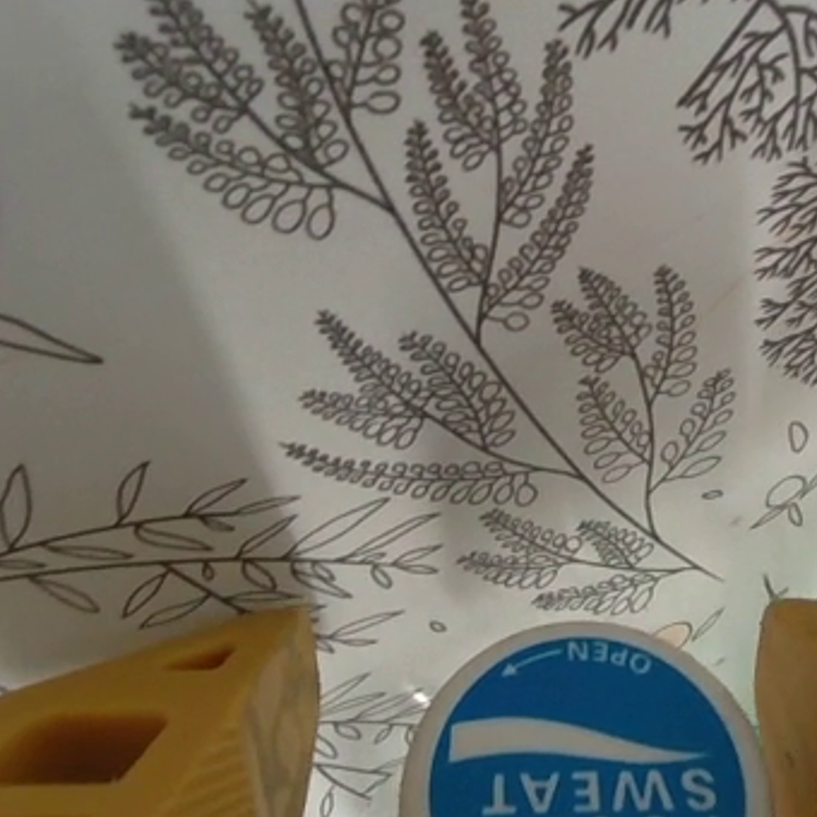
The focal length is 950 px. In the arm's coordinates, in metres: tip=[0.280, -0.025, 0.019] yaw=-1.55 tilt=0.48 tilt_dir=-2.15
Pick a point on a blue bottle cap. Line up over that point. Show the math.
Blue bottle cap: at (585, 748)
Going straight down, the gripper lands at: (493, 559)
Error right in the image ≈ -0.002 m
Error up in the image ≈ 0.011 m (measured in the arm's xy plane; from this camera angle, the point appears below the landing spot)
Image right, in the arm's axes = (cos(yaw), sin(yaw)) = (cos(-1.55), sin(-1.55)) = (0.021, -1.000)
Image up, in the arm's axes = (-sin(yaw), cos(yaw)) = (1.000, 0.021)
Move = error right * image right + error up * image up = -0.002 * (0.021, -1.000) + 0.011 * (1.000, 0.021) = (0.011, 0.002) m
Target = tip + move = (0.280, -0.025) + (0.011, 0.002) = (0.291, -0.023) m
Distance to move = sqrt(0.011^2 + 0.002^2) = 0.011 m
Lined up before moving (within 0.02 m)? 0.011 < 0.02, so yes
